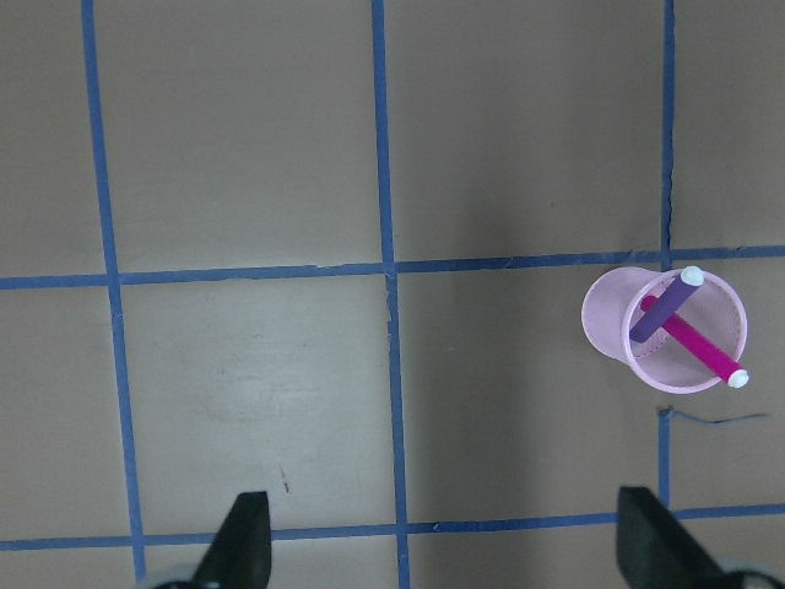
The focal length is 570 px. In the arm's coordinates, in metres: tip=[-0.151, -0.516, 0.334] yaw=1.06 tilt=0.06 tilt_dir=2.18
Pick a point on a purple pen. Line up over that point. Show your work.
Purple pen: pixel (688, 281)
Where the gripper would land: (403, 337)
Offset right in the image ≈ 0.188 m
Offset up in the image ≈ 0.051 m
Image right, in the arm's axes = (cos(yaw), sin(yaw)) = (cos(1.06), sin(1.06)) = (0.489, 0.872)
Image up, in the arm's axes = (-sin(yaw), cos(yaw)) = (-0.872, 0.489)
Move = offset right * image right + offset up * image up = 0.188 * (0.489, 0.872) + 0.051 * (-0.872, 0.489) = (0.047, 0.189) m
Target = tip + move = (-0.151, -0.516) + (0.047, 0.189) = (-0.104, -0.327) m
Length of the move = sqrt(0.047^2 + 0.189^2) = 0.195 m
Lined up before moving (within 0.02 m)? 0.195 >= 0.02, so no
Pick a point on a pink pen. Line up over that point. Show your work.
Pink pen: pixel (685, 334)
Where the gripper would land: (403, 337)
Offset right in the image ≈ 0.209 m
Offset up in the image ≈ 0.008 m
Image right, in the arm's axes = (cos(yaw), sin(yaw)) = (cos(1.06), sin(1.06)) = (0.489, 0.872)
Image up, in the arm's axes = (-sin(yaw), cos(yaw)) = (-0.872, 0.489)
Move = offset right * image right + offset up * image up = 0.209 * (0.489, 0.872) + 0.008 * (-0.872, 0.489) = (0.095, 0.186) m
Target = tip + move = (-0.151, -0.516) + (0.095, 0.186) = (-0.056, -0.330) m
Length of the move = sqrt(0.095^2 + 0.186^2) = 0.209 m
Lined up before moving (within 0.02 m)? 0.209 >= 0.02, so no
